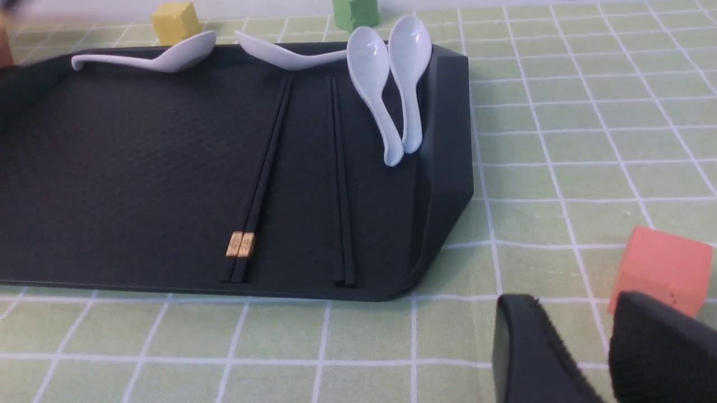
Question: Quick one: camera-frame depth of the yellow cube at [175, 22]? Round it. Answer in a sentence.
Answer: From the viewpoint of this photo, the yellow cube at [175, 22] is 56cm away.

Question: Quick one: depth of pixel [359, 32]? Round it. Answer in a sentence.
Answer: From the viewpoint of this photo, pixel [359, 32] is 47cm away.

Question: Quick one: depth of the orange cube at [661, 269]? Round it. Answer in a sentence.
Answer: From the viewpoint of this photo, the orange cube at [661, 269] is 27cm away.

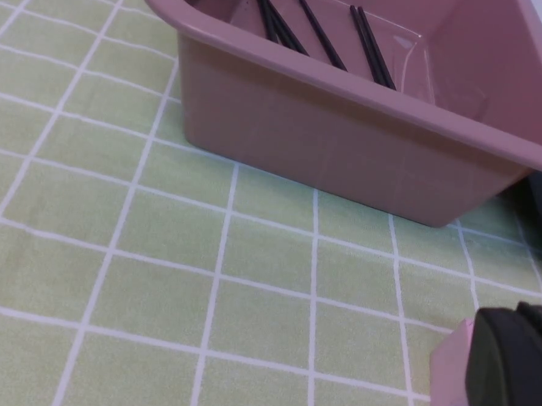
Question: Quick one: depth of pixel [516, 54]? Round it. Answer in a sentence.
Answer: From the viewpoint of this photo, pixel [516, 54] is 36cm away.

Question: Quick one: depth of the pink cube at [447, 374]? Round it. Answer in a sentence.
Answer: From the viewpoint of this photo, the pink cube at [447, 374] is 25cm away.

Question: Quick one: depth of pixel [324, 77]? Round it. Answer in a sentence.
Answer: From the viewpoint of this photo, pixel [324, 77] is 23cm away.

